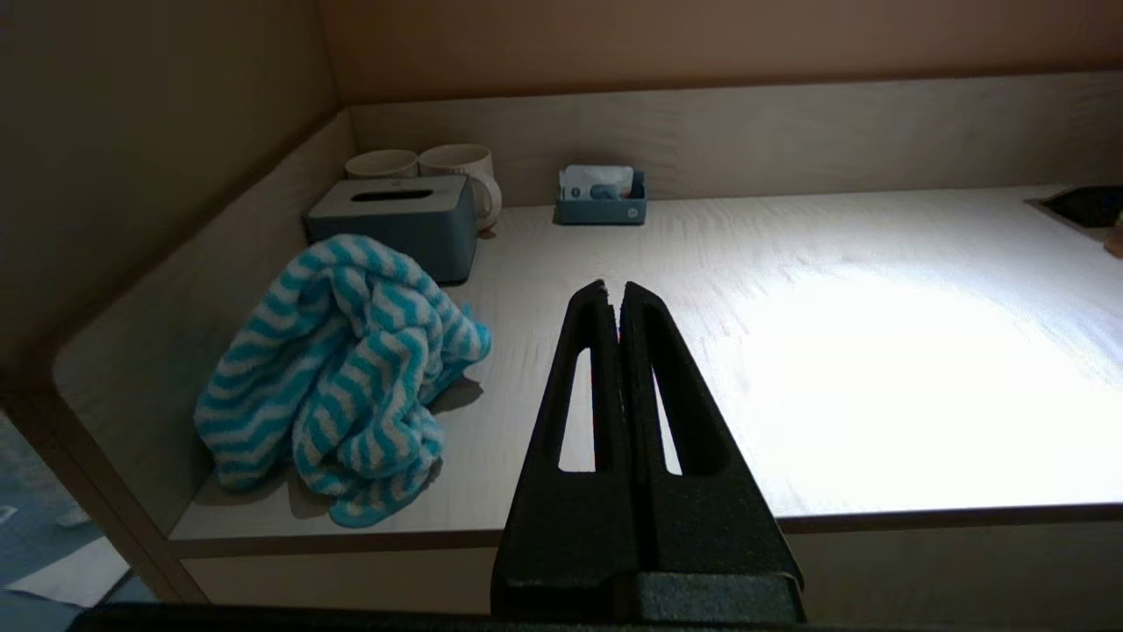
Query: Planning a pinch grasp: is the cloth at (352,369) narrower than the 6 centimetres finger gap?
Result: No
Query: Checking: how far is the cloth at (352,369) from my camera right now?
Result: Approx. 37.4 centimetres
